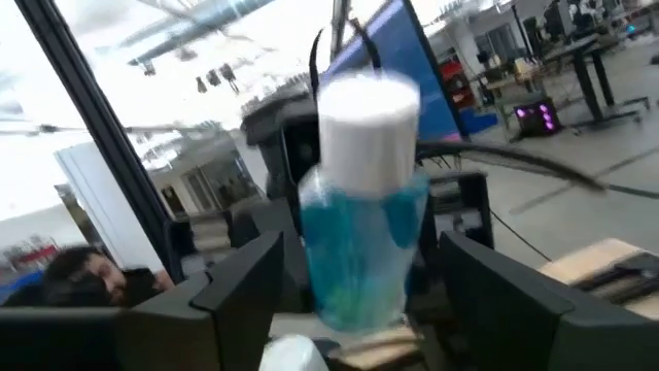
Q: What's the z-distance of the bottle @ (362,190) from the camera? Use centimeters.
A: Measured from the camera, the bottle @ (362,190) is 7.7 cm away.
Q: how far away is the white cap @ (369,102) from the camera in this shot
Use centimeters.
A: The white cap @ (369,102) appears at a camera distance of 7.1 cm.
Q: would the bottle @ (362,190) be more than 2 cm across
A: Yes.
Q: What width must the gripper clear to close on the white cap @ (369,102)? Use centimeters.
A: The physical width of the white cap @ (369,102) comes out to 2.1 cm.
